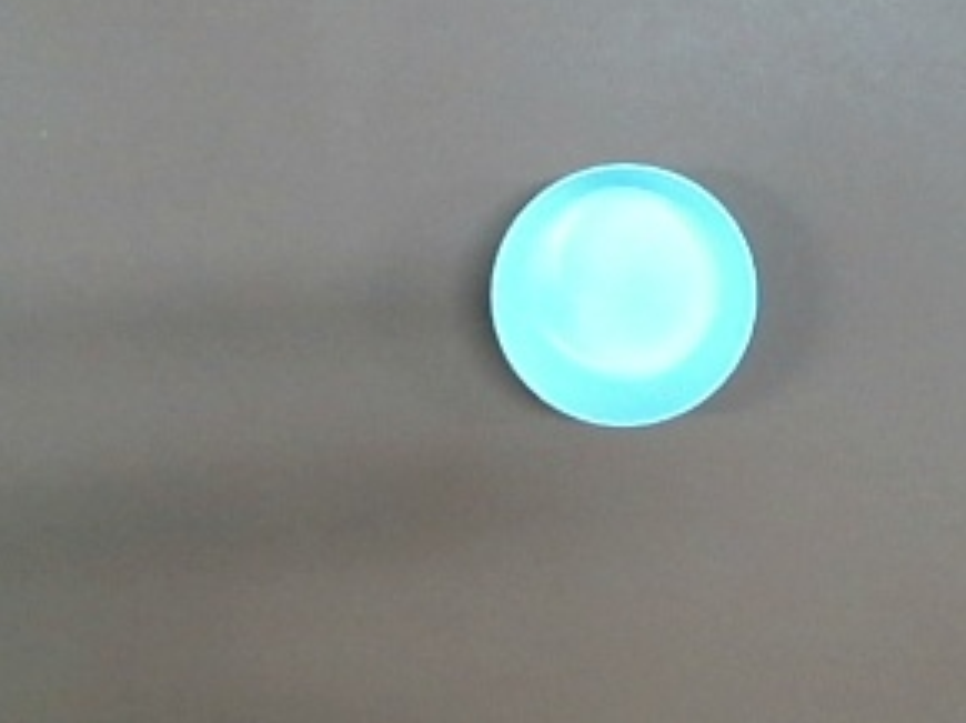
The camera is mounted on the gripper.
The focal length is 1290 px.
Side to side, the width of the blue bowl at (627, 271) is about 12.3 cm.
